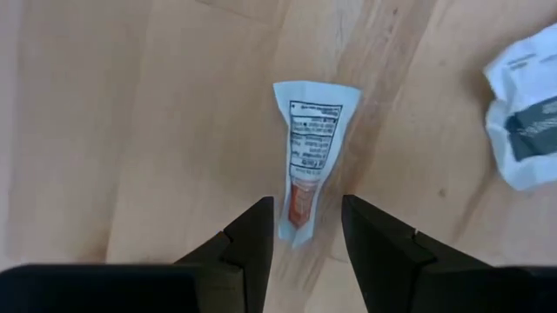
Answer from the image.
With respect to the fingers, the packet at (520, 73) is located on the right.
